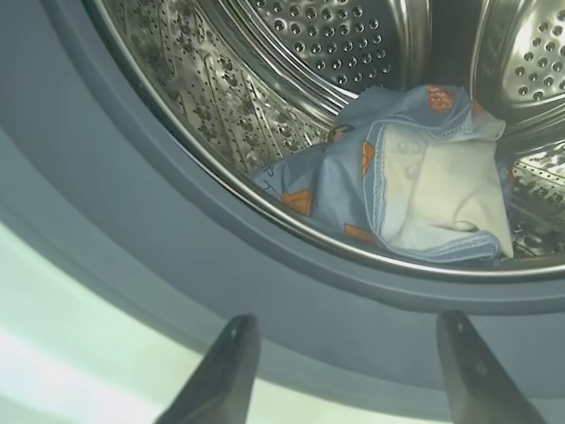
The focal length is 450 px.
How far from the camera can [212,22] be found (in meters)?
0.38

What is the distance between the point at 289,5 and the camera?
39.1cm

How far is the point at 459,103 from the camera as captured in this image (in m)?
0.28

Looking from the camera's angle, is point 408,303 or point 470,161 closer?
point 408,303

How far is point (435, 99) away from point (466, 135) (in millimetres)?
31

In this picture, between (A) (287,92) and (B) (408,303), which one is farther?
(A) (287,92)

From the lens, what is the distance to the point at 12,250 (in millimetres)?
125

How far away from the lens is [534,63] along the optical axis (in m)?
0.37

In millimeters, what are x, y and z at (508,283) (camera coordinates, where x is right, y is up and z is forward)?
(114, -36, 210)

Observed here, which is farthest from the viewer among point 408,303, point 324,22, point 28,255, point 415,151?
point 324,22

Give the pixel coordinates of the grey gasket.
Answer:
(52,200)

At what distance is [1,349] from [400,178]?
21.3 cm

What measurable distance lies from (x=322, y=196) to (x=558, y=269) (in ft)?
0.49

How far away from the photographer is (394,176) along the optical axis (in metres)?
0.28

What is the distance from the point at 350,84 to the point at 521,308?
28.3 centimetres

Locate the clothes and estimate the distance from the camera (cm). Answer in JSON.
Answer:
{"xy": [407, 178], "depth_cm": 27.5}

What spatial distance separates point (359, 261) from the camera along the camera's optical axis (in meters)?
0.21

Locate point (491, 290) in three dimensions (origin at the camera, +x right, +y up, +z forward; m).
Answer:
(0.104, -0.039, 0.207)

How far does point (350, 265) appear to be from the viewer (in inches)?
8.08
